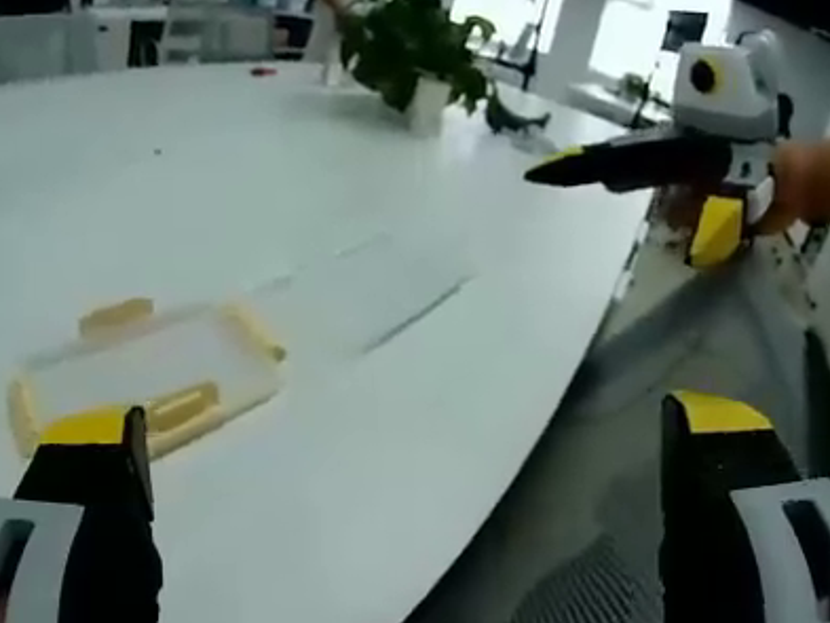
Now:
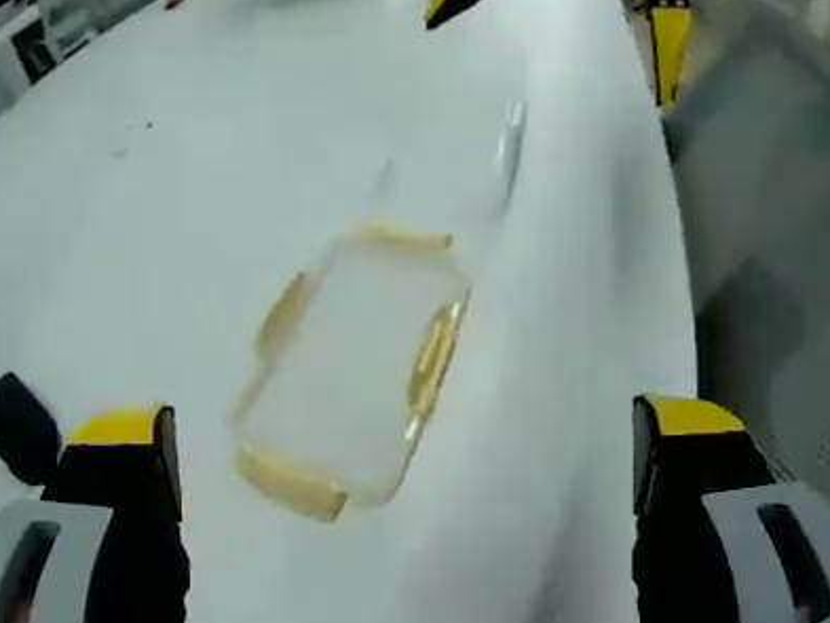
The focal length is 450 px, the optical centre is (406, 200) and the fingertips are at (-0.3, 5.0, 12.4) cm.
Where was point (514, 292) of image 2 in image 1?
[301, 422]
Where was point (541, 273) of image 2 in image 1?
[340, 422]
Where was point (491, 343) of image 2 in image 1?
[246, 445]
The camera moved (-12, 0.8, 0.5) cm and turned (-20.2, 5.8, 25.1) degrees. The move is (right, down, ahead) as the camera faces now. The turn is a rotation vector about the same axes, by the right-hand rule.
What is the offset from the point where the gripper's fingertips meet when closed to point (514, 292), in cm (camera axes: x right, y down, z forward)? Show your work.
In image 1: (301, 422)
Lens distortion: noticeable, but triangulation still works here
With the camera's turn undone = (301, 422) rotated by (20.2, -5.8, -25.1) degrees = (331, 284)
Parallax in x = 331 − 514 = -183 px
Pixels from centre = 331 − 406 = -75 px
Depth = (focal length × move right − pixels from centre × move ahead) ÷ parallax = (450 × (-12) − (-75) × 0.5) ÷ (-183) = (-5400 − (-37.5)) ÷ (-183) = -5362.5 ÷ (-183) = 29.3 cm
Right of the camera ≈ 7.3 cm
Down from the camera ≈ 6.2 cm
From the fingertips = (right, down, depth) − fingertips = (7.3, 6.2, 29.3) − (-0.3, 5.0, 12.4) = (7.6, 1.2, 16.9) cm
Between the fingers? no
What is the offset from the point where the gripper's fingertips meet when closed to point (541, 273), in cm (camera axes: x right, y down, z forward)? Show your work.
In image 1: (340, 422)
Lens distortion: noticeable, but triangulation still works here
With the camera's turn undone = (340, 422) rotated by (20.2, -5.8, -25.1) degrees = (362, 269)
Parallax in x = 362 − 541 = -179 px
Pixels from centre = 362 − 406 = -44 px
Depth = (focal length × move right − pixels from centre × move ahead) ÷ parallax = (450 × (-12) − (-44) × 0.5) ÷ (-179) = (-5400 − (-22)) ÷ (-179) = -5378 ÷ (-179) = 30.0 cm
Right of the camera ≈ 9.5 cm
Down from the camera ≈ 5.1 cm
From the fingertips = (right, down, depth) − fingertips = (9.5, 5.1, 30.0) − (-0.3, 5.0, 12.4) = (9.8, 0.1, 17.6) cm
Between the fingers? no
